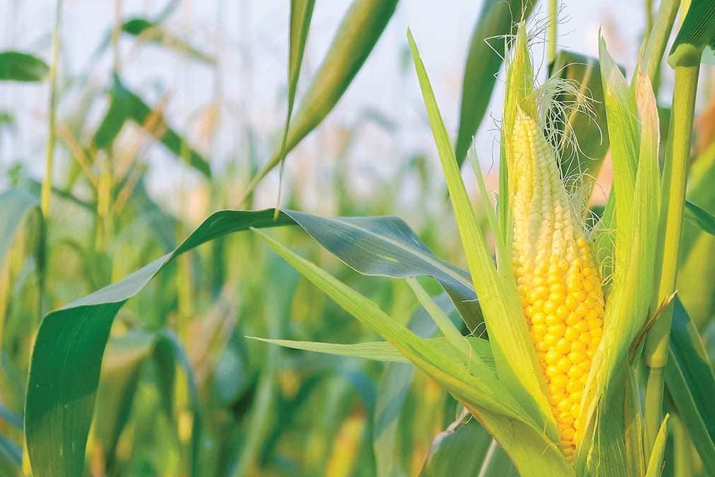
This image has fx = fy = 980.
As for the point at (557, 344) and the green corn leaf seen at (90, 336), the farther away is the green corn leaf seen at (90, 336).
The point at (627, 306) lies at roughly 15.1 inches from the camera.
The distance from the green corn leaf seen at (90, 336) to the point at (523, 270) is 9.3 inches.
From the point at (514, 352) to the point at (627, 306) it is 2.0 inches.
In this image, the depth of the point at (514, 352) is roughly 15.8 inches.
